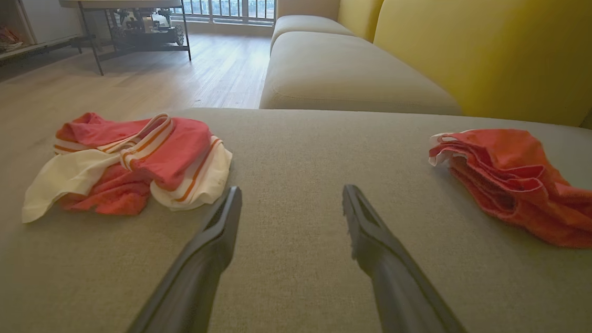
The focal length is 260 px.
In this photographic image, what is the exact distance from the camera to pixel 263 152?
1.140 ft

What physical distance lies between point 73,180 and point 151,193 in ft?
0.223

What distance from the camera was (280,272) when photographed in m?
0.211

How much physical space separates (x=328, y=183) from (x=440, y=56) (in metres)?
0.881

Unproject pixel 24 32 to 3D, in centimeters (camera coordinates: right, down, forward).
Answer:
(-197.5, -98.2, 172.5)

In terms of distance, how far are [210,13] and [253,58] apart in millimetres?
1803

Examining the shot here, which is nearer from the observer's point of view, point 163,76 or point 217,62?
point 163,76

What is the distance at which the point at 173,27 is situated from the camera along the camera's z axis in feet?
8.630

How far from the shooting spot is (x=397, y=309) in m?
0.062

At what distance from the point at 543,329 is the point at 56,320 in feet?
1.223

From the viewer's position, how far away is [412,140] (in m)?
0.398

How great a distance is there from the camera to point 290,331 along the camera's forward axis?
0.180 metres

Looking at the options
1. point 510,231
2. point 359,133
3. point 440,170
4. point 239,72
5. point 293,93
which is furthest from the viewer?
point 239,72

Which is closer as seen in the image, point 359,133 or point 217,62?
point 359,133

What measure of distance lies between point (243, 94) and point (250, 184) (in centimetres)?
148.3

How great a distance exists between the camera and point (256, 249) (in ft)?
0.741

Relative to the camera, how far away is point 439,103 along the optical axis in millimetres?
739

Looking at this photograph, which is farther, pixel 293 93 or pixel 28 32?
pixel 28 32

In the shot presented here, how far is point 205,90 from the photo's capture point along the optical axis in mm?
1680

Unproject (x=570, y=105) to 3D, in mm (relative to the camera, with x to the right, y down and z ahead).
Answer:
(739, -166, 669)

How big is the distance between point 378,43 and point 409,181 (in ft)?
4.842

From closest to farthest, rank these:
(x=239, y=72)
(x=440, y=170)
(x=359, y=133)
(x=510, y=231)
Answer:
(x=510, y=231) < (x=440, y=170) < (x=359, y=133) < (x=239, y=72)

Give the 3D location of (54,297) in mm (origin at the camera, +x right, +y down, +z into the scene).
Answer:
(-187, 101, 184)
